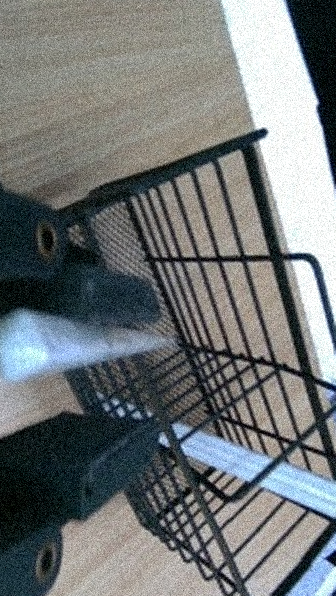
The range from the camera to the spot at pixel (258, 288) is 38.3 centimetres.
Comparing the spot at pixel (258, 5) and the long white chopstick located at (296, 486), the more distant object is the spot at pixel (258, 5).
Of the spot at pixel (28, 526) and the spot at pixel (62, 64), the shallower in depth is the spot at pixel (28, 526).
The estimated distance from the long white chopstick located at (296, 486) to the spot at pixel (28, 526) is 20.3 centimetres.
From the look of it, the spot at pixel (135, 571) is 31.5 centimetres from the camera.
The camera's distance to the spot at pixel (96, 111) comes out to 29.3 centimetres.
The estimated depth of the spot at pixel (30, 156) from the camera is 26.8 centimetres.
